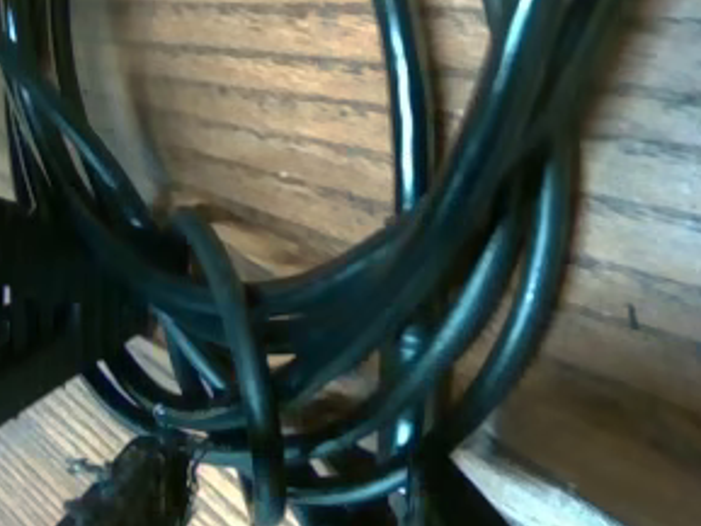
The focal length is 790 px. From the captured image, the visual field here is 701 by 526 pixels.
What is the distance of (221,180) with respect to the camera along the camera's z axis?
13.0 cm

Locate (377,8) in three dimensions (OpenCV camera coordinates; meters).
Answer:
(0.003, -0.033, 0.099)

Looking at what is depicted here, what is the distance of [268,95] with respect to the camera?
120 mm

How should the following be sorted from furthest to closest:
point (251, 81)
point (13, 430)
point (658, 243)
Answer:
point (13, 430), point (251, 81), point (658, 243)

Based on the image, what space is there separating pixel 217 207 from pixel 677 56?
2.99 inches

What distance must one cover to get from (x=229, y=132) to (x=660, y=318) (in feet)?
0.232

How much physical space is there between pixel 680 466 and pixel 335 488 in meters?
0.045

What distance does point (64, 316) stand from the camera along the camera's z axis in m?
0.133

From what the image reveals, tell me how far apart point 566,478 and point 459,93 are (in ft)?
0.164

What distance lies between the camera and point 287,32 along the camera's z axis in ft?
0.376

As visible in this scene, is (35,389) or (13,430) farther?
(13,430)

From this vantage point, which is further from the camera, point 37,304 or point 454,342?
point 37,304

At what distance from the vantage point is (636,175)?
8.9 centimetres

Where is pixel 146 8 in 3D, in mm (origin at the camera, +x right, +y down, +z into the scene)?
(-36, -45, 133)

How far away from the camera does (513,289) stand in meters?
0.100

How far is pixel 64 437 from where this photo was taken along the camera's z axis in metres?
0.179

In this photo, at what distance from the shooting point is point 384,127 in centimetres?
10.8

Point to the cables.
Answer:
(503, 124)
